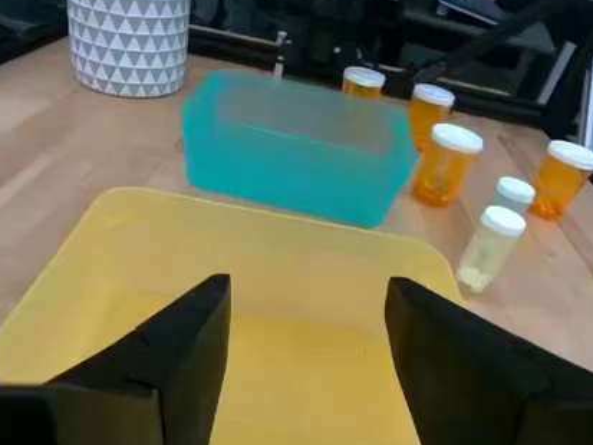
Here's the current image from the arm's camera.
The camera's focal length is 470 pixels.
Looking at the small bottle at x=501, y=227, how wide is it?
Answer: 1.0 in
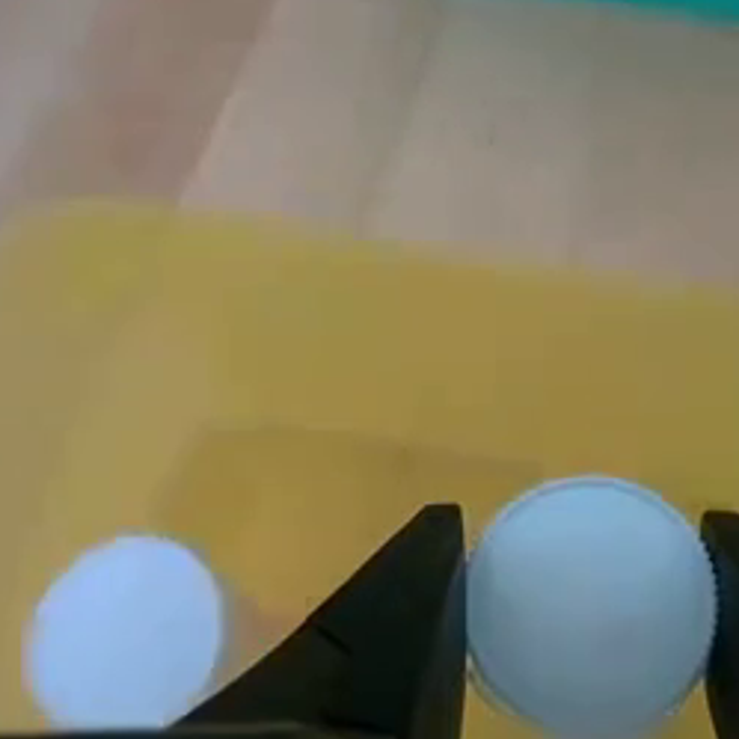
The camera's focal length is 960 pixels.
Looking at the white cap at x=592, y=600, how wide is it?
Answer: 1.0 in
